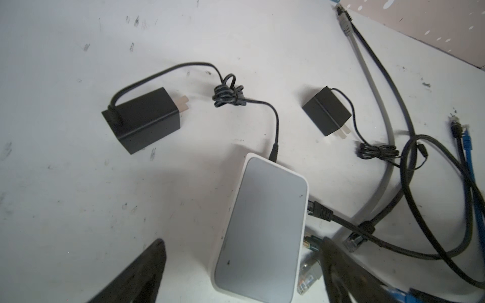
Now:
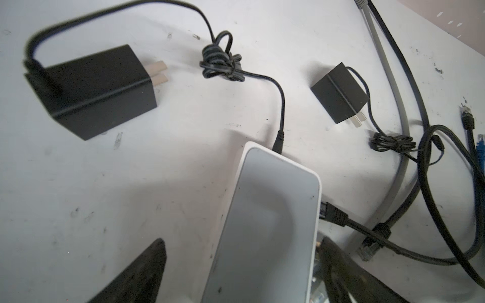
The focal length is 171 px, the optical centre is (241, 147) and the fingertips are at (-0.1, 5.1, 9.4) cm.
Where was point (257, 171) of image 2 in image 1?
[255, 176]
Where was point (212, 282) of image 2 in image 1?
[223, 256]
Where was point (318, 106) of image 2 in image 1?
[309, 122]
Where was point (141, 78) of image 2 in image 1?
[172, 110]
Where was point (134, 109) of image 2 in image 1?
[165, 131]
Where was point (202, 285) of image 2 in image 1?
[216, 258]
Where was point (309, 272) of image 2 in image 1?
[298, 255]
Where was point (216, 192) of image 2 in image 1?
[225, 192]
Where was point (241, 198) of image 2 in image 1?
[243, 197]
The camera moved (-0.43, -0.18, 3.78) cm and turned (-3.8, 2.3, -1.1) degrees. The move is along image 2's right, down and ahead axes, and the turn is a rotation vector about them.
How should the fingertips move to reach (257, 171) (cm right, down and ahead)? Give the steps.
In image 1: (255, 176)
Lens distortion: small
Without the rotation = (255, 176) rotated by (3.8, -2.3, 1.1) degrees = (248, 165)
Shift in x = 248 − 257 = -9 px, too small to triangulate
Depth by eye ≈ 11.9 cm
Right of the camera ≈ 1.1 cm
Down from the camera ≈ 1.5 cm
Offset = (right, down, depth) − fingertips = (1.1, 1.5, 11.9) − (-0.1, 5.1, 9.4) = (1.2, -3.6, 2.5) cm
Between the fingers? no
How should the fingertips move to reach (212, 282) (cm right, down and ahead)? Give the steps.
In image 1: (223, 256)
Lens distortion: small
Without the rotation = (223, 256) rotated by (3.8, -2.3, 1.1) degrees = (215, 241)
Shift in y = 241 − 282 = -41 px
Pixels from centre = 241 − 147 = 94 px
Depth = (focal length × move down − pixels from centre × move ahead) / shift = (171 × (-0.18) − 94 × 3.78) / (-41) = (-30.78 − 355.32) / (-41) = -386.1 / (-41) = 9.4 cm
Right of the camera ≈ -1.6 cm
Down from the camera ≈ 7.0 cm
Offset = (right, down, depth) − fingertips = (-1.6, 7.0, 9.4) − (-0.1, 5.1, 9.4) = (-1.5, 1.9, 0.0) cm
Between the fingers? maybe
